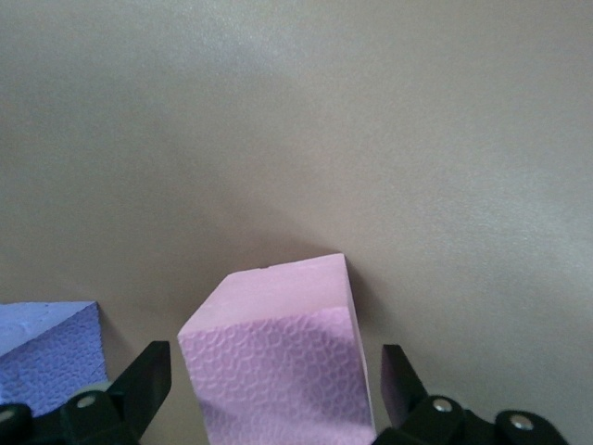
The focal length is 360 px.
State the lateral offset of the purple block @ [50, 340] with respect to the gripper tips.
105 mm to the left
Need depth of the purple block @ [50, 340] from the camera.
164 mm
